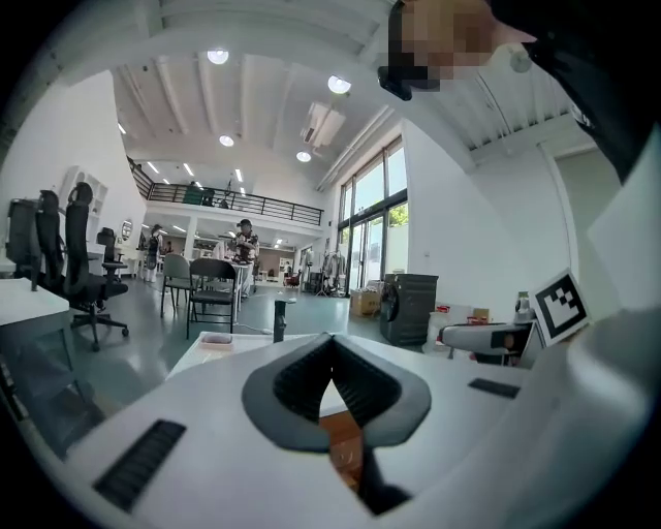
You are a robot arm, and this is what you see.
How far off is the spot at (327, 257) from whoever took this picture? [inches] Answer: 196.0 in
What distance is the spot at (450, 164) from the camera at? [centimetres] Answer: 181.2 cm
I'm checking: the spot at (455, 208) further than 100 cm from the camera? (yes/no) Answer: Yes
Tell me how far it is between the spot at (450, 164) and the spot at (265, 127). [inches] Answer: 229.5 in
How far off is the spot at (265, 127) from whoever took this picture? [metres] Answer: 4.282 m
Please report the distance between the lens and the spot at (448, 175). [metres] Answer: 1.865 m
